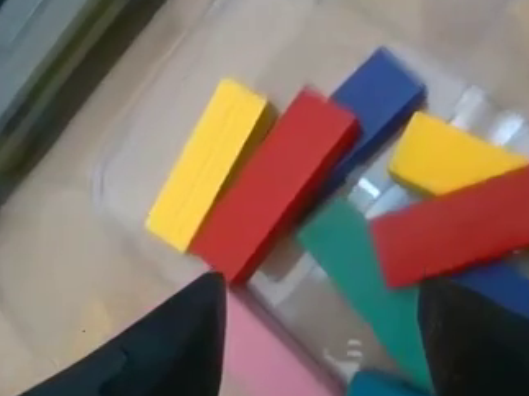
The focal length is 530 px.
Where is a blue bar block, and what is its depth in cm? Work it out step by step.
Position in the image: (379, 92)
Edge pixels: (333, 94), (384, 145)
Span in pixels = sqrt((384 - 333)^2 + (145 - 94)^2) = 72 px
Physical span: about 2.8 cm
Depth = focal length * physical span / span in pixels = 530 * 2.8 / 72 = 20.6 cm
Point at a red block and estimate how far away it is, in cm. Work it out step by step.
Position in the image: (262, 202)
Edge pixels: (246, 164), (305, 209)
Span in pixels = sqrt((305 - 246)^2 + (209 - 164)^2) = 74 px
Physical span: about 2.8 cm
Depth = focal length * physical span / span in pixels = 530 * 2.8 / 74 = 20.1 cm
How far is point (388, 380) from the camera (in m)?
0.19
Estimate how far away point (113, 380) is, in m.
0.07
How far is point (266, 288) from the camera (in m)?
0.22
